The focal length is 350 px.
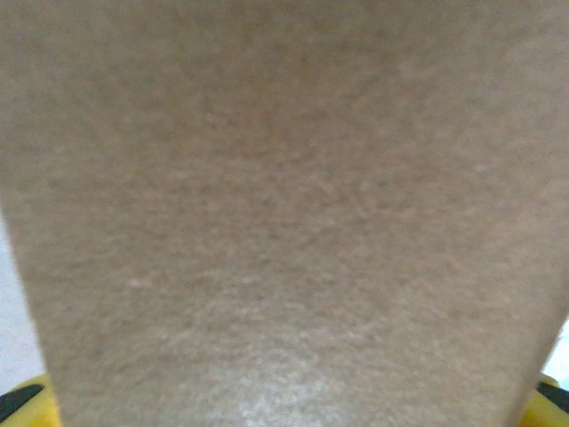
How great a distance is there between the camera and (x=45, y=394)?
6.0cm

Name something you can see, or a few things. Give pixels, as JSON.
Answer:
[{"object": "flat cardboard panel", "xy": [284, 213]}]

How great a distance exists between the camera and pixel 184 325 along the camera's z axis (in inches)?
1.71

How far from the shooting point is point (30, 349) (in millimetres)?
190

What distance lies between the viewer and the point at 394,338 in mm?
43

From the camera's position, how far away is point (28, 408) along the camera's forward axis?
0.185 feet

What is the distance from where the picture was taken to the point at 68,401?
59 millimetres

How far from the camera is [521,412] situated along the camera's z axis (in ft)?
0.19

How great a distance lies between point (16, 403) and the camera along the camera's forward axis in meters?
0.06
